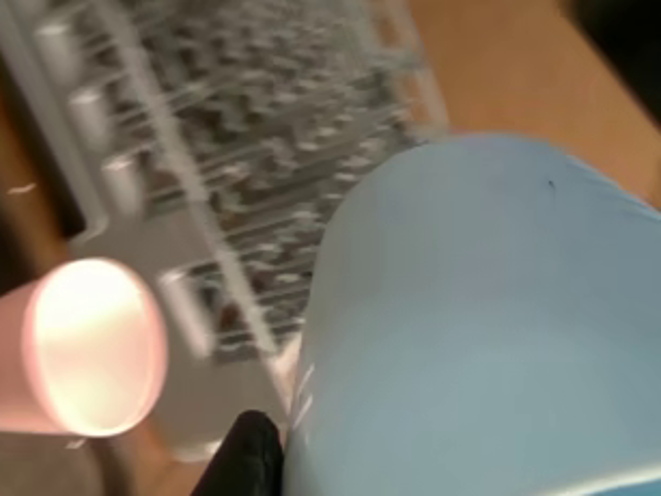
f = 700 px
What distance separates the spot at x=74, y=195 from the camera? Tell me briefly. About 38.5cm.
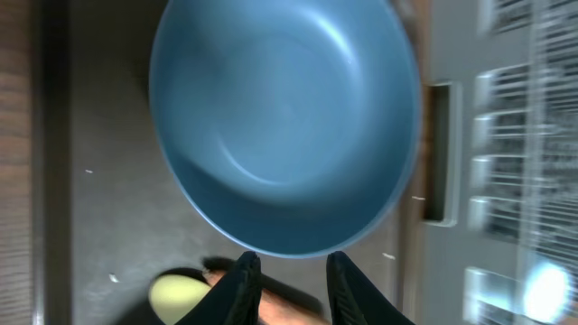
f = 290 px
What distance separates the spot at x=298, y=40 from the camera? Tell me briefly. About 23.2cm.
